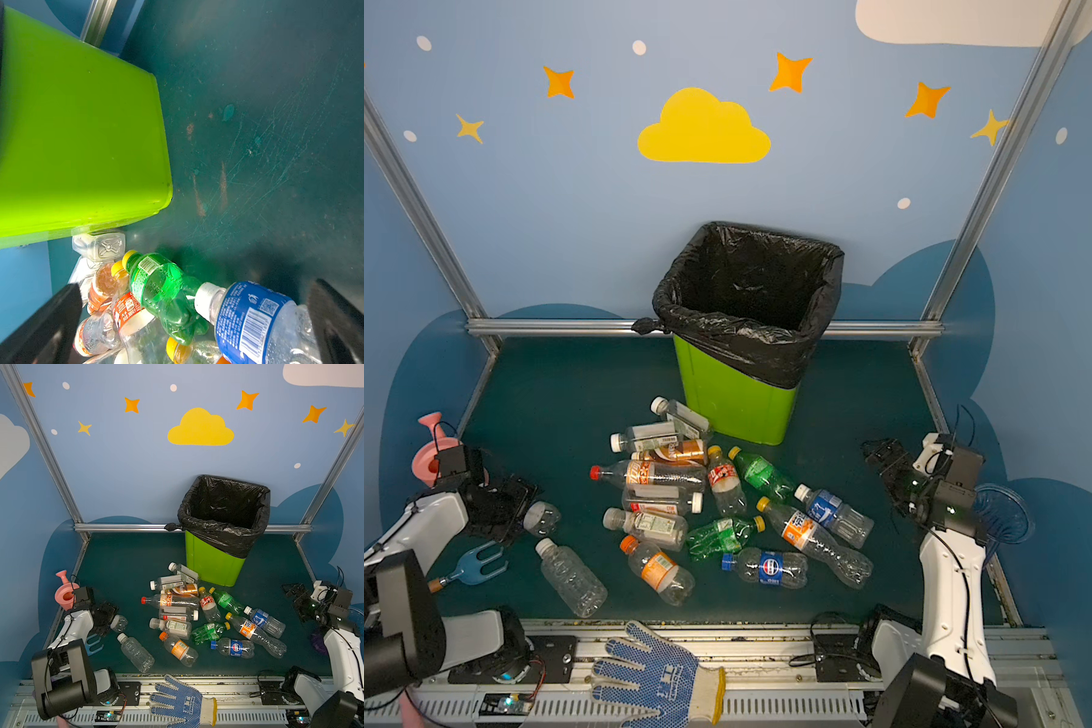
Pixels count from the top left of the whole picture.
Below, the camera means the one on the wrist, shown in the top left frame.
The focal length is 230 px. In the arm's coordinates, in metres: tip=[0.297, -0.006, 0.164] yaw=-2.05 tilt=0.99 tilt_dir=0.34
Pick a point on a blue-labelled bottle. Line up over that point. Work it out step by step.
Blue-labelled bottle: at (251, 322)
Spot straight below the gripper: (318, 242)
Error right in the image ≈ -0.035 m
Error up in the image ≈ -0.056 m
Image right, in the arm's axes = (cos(yaw), sin(yaw)) = (cos(-2.05), sin(-2.05)) = (-0.461, -0.887)
Image up, in the arm's axes = (-sin(yaw), cos(yaw)) = (0.887, -0.461)
Move = error right × image right + error up × image up = -0.035 × (-0.461, -0.887) + (-0.056) × (0.887, -0.461) = (-0.034, 0.057) m
Goal = tip + move = (0.297, -0.006) + (-0.034, 0.057) = (0.263, 0.051) m
Distance to move = √((-0.034)² + 0.057²) = 0.066 m
Lined up already (within 0.02 m)? 0.066 ≥ 0.02, so no
